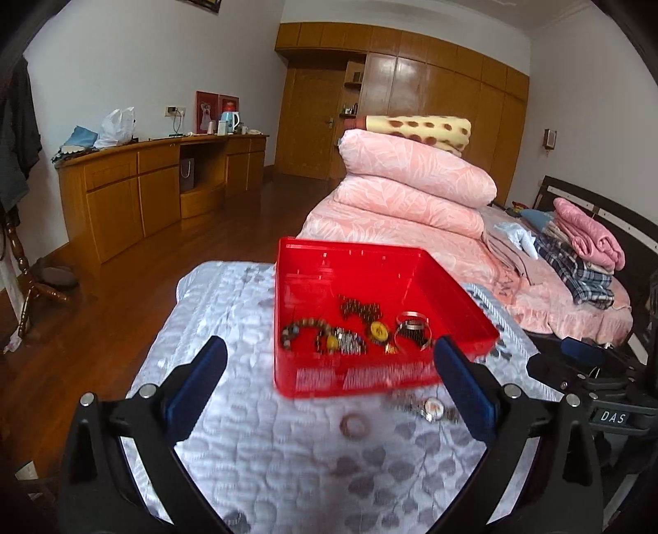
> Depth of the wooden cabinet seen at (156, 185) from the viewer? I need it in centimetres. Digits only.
127.2
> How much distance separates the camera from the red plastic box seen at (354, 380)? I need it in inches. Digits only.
8.5
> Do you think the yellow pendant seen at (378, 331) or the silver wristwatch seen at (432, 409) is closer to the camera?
silver wristwatch
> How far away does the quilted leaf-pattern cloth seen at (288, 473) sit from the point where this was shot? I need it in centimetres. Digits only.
15.5
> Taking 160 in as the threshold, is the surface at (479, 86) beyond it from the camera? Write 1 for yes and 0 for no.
0
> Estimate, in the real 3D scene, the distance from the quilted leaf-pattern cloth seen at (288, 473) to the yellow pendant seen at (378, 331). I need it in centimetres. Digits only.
20.6
